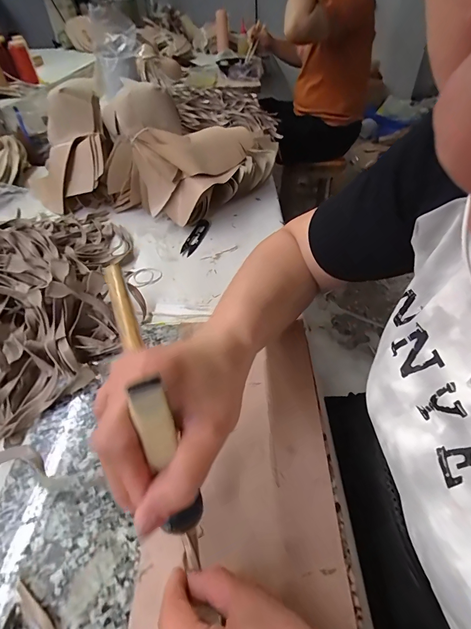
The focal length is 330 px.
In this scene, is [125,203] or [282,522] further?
[125,203]

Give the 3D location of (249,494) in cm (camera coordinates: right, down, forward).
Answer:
(1.1, 14.5, 26.8)

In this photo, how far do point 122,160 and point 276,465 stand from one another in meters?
0.58

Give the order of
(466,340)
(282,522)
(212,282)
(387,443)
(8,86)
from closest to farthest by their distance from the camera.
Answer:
(466,340), (387,443), (282,522), (212,282), (8,86)

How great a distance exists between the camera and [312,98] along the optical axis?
135.8 centimetres

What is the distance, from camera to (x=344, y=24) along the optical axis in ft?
3.71

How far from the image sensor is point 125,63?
2.863 ft

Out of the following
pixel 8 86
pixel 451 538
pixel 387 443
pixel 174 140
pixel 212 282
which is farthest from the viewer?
pixel 8 86

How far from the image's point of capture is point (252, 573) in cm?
23.3

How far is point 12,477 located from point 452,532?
0.32 metres

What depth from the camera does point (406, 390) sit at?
0.720 ft

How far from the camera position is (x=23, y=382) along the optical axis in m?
0.36

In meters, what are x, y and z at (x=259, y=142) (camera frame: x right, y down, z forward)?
(0.054, -0.392, 0.761)

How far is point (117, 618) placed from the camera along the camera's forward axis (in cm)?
22.1

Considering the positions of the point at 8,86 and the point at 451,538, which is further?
the point at 8,86

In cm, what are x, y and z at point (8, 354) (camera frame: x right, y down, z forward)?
(-24.0, 4.3, 35.3)

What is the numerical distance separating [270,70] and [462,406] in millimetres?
2803

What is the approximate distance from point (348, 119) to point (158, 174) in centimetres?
118.8

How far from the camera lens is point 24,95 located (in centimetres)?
94.1

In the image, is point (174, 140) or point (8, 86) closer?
point (174, 140)

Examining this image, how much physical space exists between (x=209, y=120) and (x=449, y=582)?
1055 mm

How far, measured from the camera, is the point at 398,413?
0.22 metres

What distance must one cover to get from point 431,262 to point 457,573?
0.562ft
